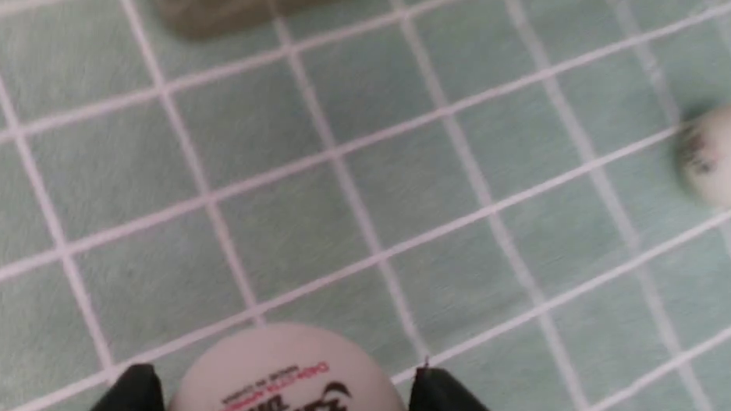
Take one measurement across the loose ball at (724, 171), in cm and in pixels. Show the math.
True size ≈ 3.7 cm
Edges: (724, 107), (724, 207)
Apparent size = 207 - 107 = 100 px
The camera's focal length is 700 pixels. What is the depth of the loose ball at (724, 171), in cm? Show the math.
Distance = focal length × true size / apparent size = 700 × 3.7 / 100 = 25.9 cm
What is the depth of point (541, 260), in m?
0.25
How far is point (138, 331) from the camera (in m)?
0.20
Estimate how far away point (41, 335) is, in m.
0.20
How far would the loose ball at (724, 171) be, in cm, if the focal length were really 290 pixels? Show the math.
Distance = focal length × true size / apparent size = 290 × 3.7 / 100 = 10.7 cm
